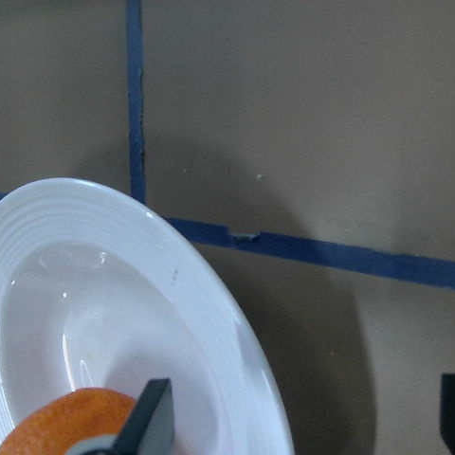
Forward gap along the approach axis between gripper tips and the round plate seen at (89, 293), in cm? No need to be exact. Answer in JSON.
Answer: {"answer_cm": 7}
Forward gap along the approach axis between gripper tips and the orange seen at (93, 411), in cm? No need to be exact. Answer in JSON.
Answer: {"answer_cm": 4}
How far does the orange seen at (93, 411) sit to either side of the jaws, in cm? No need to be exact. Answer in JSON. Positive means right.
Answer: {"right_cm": -10}
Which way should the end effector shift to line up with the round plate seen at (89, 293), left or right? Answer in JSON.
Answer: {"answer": "left"}
